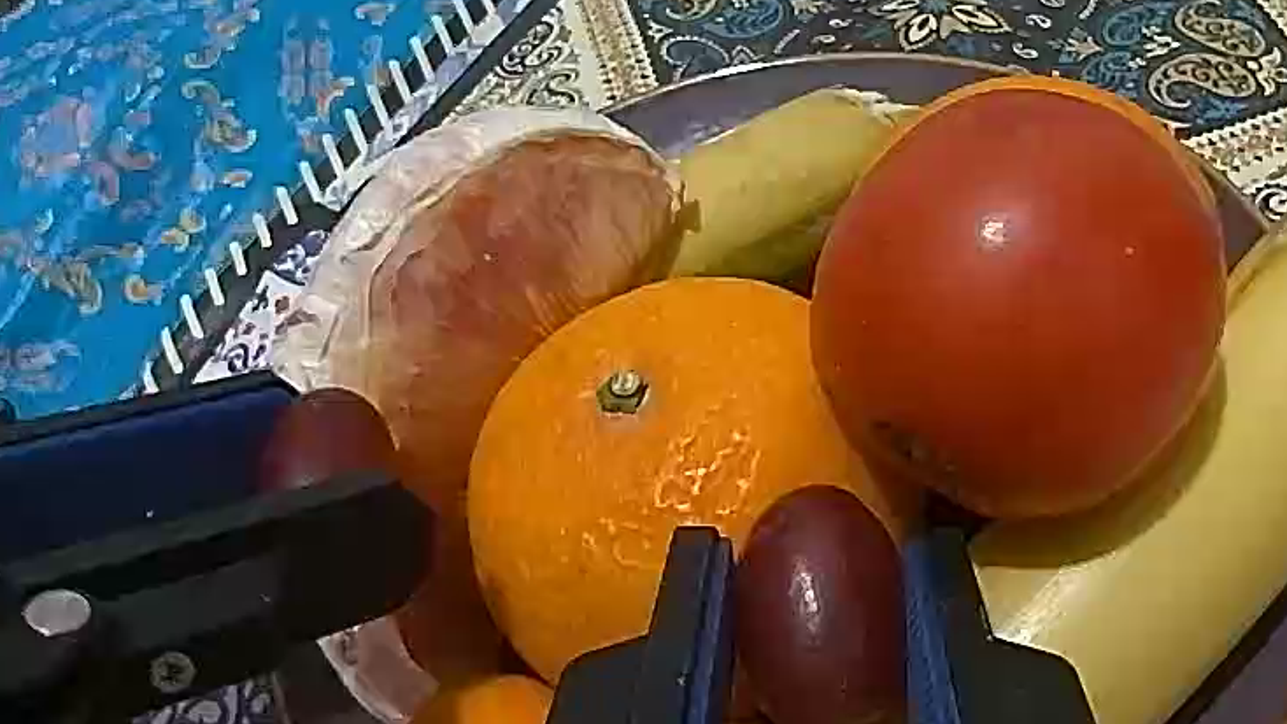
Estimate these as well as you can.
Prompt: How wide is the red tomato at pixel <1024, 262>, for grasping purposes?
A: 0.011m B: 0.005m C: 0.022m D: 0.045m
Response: D

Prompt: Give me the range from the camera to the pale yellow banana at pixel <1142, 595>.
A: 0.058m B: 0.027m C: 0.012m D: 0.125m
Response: D

